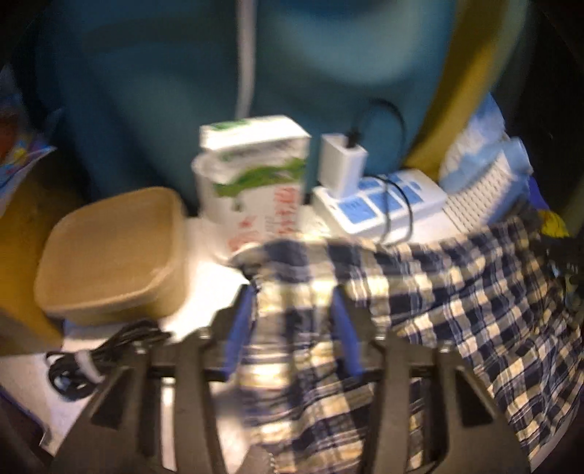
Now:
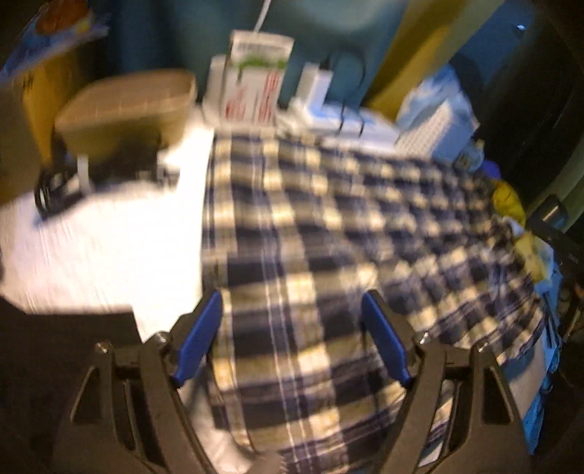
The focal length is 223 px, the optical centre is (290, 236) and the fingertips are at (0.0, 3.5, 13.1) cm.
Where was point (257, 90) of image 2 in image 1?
[266, 209]
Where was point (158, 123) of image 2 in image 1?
[150, 304]
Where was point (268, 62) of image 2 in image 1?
[272, 167]
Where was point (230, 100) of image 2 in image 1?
[233, 232]
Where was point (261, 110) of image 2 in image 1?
[278, 230]
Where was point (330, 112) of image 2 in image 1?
[370, 201]
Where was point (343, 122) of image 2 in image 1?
[389, 212]
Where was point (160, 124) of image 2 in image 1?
[153, 303]
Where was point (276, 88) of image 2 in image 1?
[292, 198]
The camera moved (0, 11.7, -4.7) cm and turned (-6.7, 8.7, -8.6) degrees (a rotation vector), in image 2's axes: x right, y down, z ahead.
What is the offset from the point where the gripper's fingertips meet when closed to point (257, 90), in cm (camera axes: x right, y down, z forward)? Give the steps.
Same point in image 1: (266, 209)
Lens distortion: too large to triangulate
Depth by eye ≈ 20.2 cm
Right of the camera ≈ -3.6 cm
Down from the camera ≈ -15.7 cm
From the fingertips = (right, down, depth) − fingertips = (-3.6, -15.7, 20.2) − (0.0, 3.5, 13.1) = (-3.6, -19.2, 7.1) cm
Between the fingers? no
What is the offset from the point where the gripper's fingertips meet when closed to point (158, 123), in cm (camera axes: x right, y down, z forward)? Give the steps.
Same point in image 1: (150, 304)
Lens distortion: too large to triangulate
Depth by eye ≈ 15.9 cm
Right of the camera ≈ -12.1 cm
Down from the camera ≈ -10.3 cm
From the fingertips = (right, down, depth) − fingertips = (-12.1, -10.3, 15.9) − (0.0, 3.5, 13.1) = (-12.1, -13.8, 2.8) cm
Between the fingers? no
